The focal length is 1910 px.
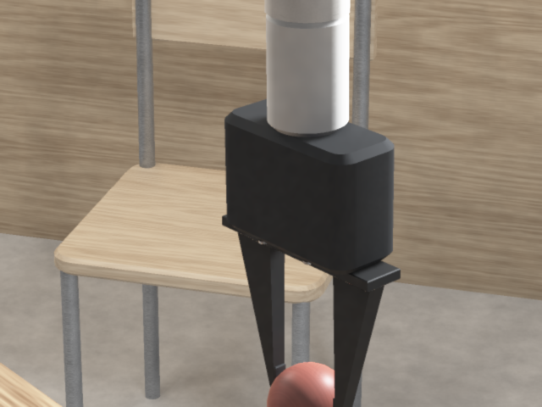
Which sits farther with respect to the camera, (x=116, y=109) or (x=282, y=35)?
(x=116, y=109)

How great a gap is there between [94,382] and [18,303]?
1.244 feet

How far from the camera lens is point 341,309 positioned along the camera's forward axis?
967 millimetres

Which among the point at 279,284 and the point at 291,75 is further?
the point at 279,284

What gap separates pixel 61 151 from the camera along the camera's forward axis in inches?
160.07

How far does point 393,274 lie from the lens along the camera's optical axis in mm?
946

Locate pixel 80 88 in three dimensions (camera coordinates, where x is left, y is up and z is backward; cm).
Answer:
(40.0, 24.0, -399.5)

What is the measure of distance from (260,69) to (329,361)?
0.627m

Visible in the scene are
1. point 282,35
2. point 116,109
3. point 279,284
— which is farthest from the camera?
point 116,109

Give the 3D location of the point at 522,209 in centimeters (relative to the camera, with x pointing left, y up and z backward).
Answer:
(-50.6, -1.3, -382.8)

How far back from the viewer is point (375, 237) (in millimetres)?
943

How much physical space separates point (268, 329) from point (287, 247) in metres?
0.076

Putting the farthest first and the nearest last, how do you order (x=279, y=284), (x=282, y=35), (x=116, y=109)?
(x=116, y=109), (x=279, y=284), (x=282, y=35)

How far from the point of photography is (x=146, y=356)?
3478 mm

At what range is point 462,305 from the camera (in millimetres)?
3870

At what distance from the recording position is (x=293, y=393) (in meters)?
0.998

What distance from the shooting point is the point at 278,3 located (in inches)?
36.00

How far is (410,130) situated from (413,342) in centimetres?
43.0

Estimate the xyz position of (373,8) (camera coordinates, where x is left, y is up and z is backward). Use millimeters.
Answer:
(-168, 317, -3113)

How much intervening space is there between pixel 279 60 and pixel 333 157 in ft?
0.178

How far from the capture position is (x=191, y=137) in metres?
3.968

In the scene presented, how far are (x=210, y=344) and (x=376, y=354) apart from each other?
0.323 metres

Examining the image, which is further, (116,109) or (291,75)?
(116,109)
